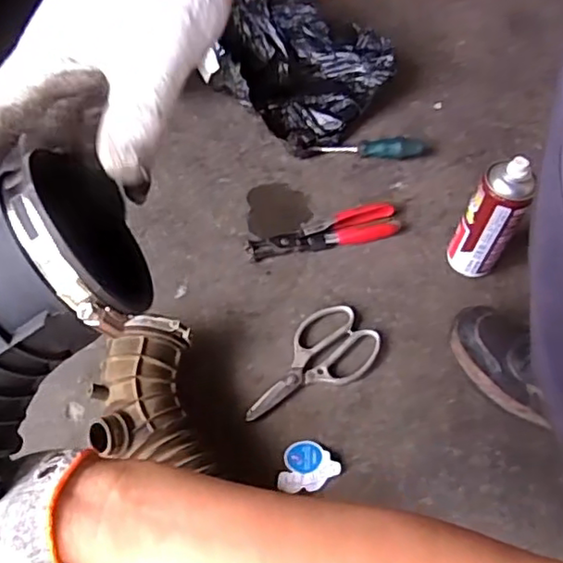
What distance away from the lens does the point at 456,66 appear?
3.502 feet

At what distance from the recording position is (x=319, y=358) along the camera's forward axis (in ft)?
2.409

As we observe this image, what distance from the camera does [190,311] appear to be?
769 millimetres

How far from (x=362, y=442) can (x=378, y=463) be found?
1.13 inches

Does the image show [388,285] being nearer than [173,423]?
No

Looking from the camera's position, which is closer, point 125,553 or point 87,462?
point 125,553

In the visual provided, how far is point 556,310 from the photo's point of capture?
56.7 cm

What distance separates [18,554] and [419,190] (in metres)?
0.745

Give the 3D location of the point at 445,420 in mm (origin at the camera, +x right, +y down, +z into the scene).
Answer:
(190, 161, 714)

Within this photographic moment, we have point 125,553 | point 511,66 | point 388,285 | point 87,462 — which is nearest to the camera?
point 125,553

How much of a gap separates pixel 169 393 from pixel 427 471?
0.295 m

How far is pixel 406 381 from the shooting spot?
736 millimetres

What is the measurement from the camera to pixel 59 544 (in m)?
0.292

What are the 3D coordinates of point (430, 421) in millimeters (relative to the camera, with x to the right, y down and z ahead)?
(172, 162, 713)

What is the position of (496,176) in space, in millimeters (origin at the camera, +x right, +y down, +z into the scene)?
(246, -120, 724)

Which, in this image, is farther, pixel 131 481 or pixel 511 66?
pixel 511 66

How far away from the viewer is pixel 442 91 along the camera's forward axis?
3.378 feet

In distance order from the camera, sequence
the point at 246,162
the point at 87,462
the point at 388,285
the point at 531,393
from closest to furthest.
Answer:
the point at 87,462
the point at 531,393
the point at 388,285
the point at 246,162

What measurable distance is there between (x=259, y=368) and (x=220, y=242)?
7.50 inches

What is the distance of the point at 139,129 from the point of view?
0.283m

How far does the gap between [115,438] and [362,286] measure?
1.215 feet

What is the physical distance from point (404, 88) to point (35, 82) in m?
0.797

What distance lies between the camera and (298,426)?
2.275 feet
